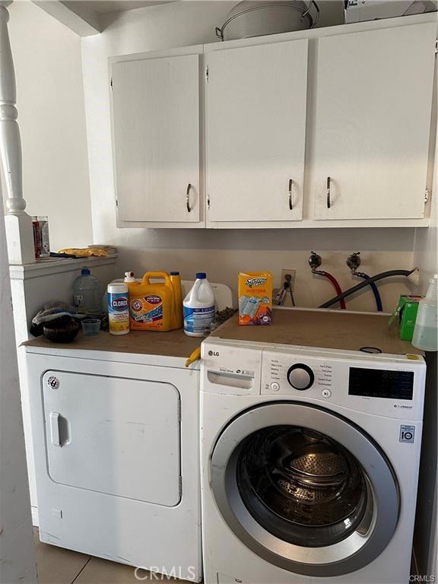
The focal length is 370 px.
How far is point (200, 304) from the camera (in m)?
1.600
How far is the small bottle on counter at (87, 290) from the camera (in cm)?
190.8
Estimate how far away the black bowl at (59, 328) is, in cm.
150.9
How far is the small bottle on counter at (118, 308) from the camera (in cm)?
164.0
